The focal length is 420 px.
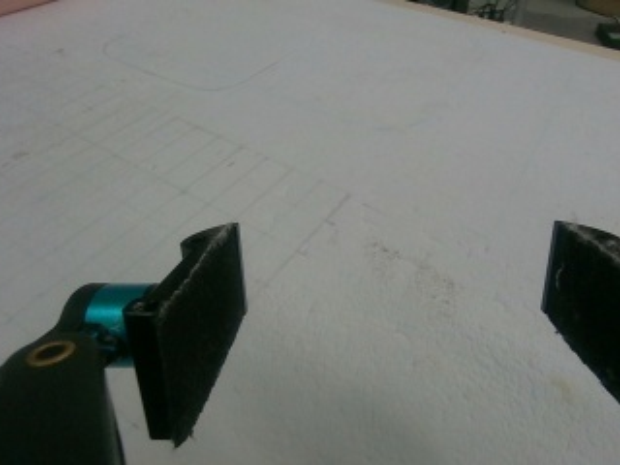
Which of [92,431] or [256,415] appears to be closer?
[92,431]

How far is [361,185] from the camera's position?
0.23 meters

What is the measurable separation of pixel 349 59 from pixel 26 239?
0.25 m

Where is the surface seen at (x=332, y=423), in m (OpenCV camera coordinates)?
(0.008, 0.067, 0.148)

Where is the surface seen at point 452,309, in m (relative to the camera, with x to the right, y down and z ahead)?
(0.061, 0.033, 0.176)

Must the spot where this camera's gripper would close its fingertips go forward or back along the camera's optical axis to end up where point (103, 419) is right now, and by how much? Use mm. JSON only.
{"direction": "back", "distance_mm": 60}

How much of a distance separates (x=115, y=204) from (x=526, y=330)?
21.0cm

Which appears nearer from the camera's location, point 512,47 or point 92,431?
point 92,431

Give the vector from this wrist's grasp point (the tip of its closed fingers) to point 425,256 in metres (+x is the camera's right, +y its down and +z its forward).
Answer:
(0.035, 0.005, 0.085)

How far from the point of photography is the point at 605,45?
1.74 metres

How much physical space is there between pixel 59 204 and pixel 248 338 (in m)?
0.14

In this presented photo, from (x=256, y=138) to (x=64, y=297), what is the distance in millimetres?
136

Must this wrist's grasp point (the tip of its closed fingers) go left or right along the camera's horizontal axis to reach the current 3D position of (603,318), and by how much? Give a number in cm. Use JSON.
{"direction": "right", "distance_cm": 3.6}

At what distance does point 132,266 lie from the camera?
0.20 meters

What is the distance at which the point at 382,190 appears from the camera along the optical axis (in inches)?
8.99

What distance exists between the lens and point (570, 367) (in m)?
0.15

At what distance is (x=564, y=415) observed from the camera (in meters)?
0.14

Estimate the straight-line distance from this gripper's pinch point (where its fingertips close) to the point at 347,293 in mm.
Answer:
77

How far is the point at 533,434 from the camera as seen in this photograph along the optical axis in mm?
140

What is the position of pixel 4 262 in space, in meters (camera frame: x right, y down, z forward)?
(-0.141, 0.014, 0.209)

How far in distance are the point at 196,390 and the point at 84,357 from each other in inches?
0.90

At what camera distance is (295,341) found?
17.1 cm

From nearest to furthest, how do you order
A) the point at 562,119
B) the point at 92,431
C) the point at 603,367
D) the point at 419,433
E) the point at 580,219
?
the point at 92,431 → the point at 603,367 → the point at 419,433 → the point at 580,219 → the point at 562,119

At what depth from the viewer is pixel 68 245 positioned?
8.41 inches

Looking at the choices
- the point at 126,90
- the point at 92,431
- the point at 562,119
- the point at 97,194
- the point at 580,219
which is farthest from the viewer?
the point at 126,90

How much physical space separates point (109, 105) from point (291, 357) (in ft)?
0.76

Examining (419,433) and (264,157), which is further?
(264,157)
